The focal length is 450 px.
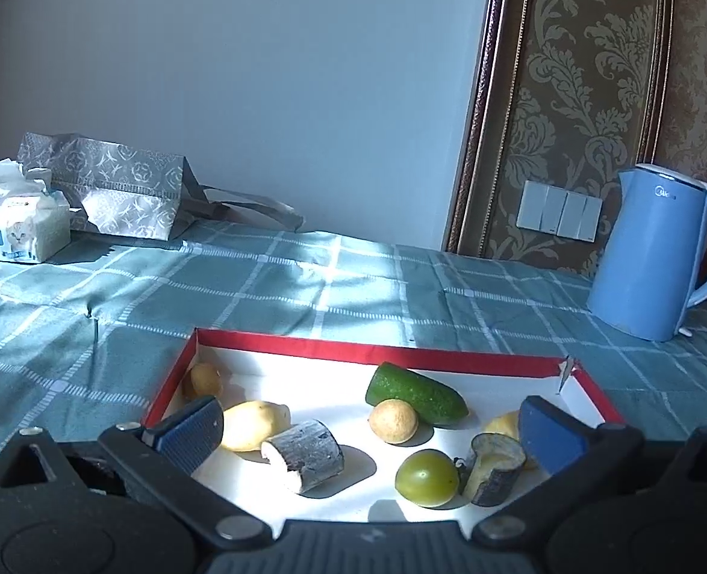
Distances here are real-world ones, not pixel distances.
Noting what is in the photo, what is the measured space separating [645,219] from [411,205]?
0.409 meters

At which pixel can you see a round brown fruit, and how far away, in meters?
[392, 421], 0.278 meters

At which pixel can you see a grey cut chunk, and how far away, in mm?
(306, 454), 223 mm

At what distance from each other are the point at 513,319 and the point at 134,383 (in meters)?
0.418

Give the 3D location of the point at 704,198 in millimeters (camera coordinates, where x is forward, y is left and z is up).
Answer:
(465, -475, 122)

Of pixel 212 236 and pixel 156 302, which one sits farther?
pixel 212 236

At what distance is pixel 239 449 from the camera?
240mm

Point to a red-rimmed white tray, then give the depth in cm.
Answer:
(465, 361), 35.3 cm

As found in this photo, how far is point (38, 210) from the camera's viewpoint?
17.37 inches

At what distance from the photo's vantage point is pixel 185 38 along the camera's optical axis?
75.1 centimetres

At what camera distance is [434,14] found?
27.05 inches

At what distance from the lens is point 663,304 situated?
20.10 inches

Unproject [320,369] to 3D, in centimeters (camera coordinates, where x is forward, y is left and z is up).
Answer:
(33.9, 2.6, -6.3)

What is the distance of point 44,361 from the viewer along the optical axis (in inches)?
11.52

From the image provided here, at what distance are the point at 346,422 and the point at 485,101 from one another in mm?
627

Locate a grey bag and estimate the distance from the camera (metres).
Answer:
[115,194], 0.553 metres

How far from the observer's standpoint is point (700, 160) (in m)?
0.790

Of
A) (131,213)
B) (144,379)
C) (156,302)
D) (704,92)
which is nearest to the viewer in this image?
(144,379)

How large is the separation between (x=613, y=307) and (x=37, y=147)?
33.95 inches

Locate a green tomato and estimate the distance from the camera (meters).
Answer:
(427, 478), 0.225 meters

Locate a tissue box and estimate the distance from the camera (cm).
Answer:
(16, 227), 42.4 cm

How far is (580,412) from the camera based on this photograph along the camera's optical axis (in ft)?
1.078

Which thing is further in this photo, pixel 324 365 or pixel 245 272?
pixel 245 272
